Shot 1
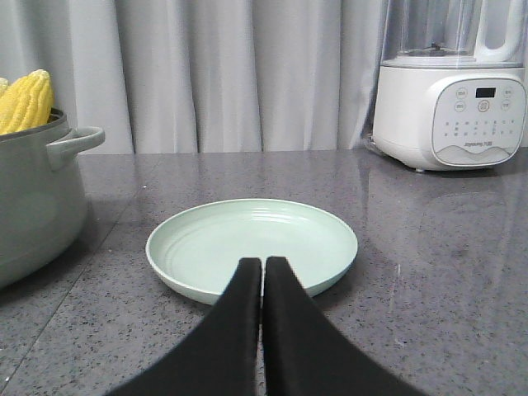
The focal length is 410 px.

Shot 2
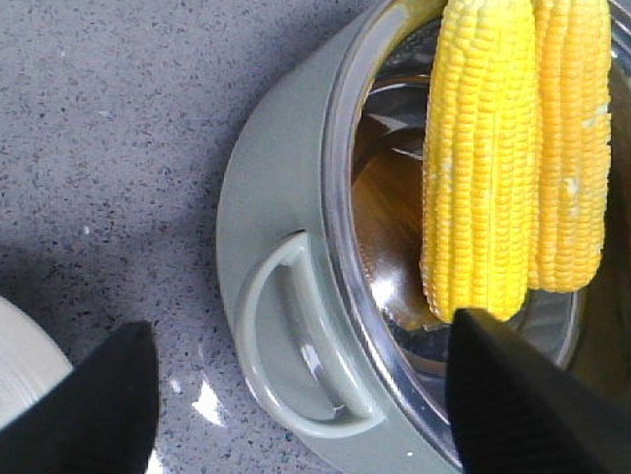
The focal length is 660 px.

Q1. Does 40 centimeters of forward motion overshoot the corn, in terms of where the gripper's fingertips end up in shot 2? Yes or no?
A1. Yes.

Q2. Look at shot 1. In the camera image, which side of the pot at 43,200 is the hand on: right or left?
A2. right

